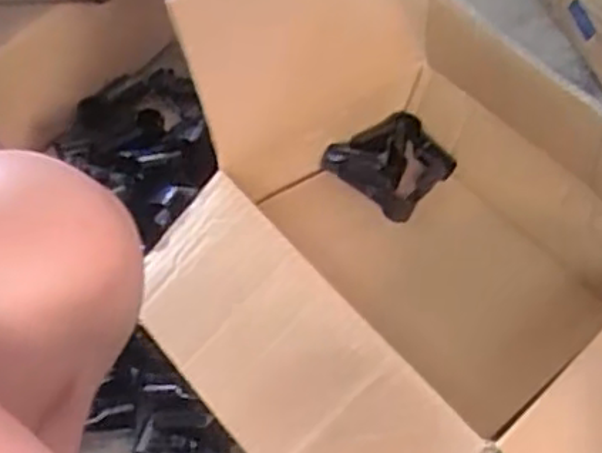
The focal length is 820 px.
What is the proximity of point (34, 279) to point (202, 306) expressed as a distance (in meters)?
0.277

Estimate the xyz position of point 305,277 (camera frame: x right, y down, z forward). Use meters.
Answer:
(0.003, 0.039, 0.630)

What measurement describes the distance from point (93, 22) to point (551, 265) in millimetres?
568

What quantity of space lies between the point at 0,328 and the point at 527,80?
495 mm

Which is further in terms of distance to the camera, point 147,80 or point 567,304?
point 147,80

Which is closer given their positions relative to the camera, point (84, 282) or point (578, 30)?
point (84, 282)

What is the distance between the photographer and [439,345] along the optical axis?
788 mm

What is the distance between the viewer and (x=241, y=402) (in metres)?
0.631

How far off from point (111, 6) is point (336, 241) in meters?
0.385

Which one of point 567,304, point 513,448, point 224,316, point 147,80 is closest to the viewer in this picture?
point 513,448

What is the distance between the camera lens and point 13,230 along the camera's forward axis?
0.393 metres

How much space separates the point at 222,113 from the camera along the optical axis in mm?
728

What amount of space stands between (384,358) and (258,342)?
0.328ft

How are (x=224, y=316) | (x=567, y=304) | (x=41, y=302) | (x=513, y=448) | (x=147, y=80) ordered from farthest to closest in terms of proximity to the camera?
1. (x=147, y=80)
2. (x=567, y=304)
3. (x=224, y=316)
4. (x=513, y=448)
5. (x=41, y=302)

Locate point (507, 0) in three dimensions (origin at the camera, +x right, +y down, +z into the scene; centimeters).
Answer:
(30.3, -33.0, 120.4)

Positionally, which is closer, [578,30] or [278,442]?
[278,442]

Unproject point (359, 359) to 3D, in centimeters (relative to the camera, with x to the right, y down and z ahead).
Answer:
(4.3, 9.9, 60.7)

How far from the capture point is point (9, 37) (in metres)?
0.923

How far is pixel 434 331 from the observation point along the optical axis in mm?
789

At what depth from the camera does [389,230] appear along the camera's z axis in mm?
810

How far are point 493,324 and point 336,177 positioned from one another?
21.0 cm

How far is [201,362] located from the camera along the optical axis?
64.3 centimetres

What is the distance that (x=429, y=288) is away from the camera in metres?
0.794
